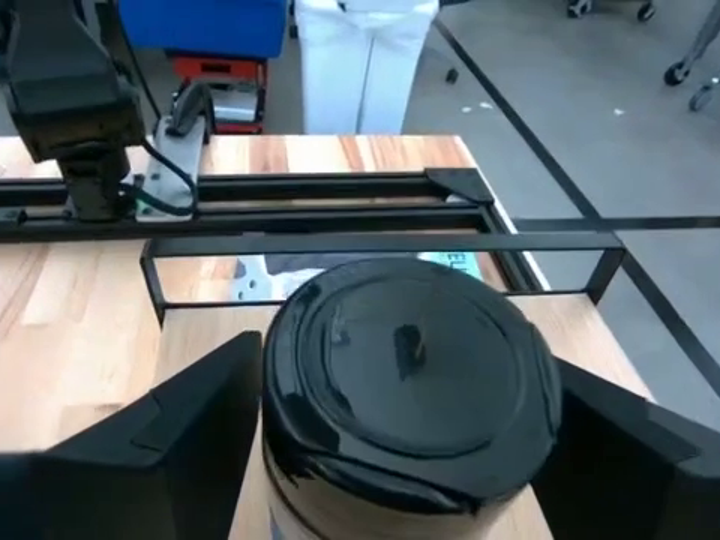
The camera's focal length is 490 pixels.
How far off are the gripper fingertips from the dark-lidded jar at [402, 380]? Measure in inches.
1.4 inches.
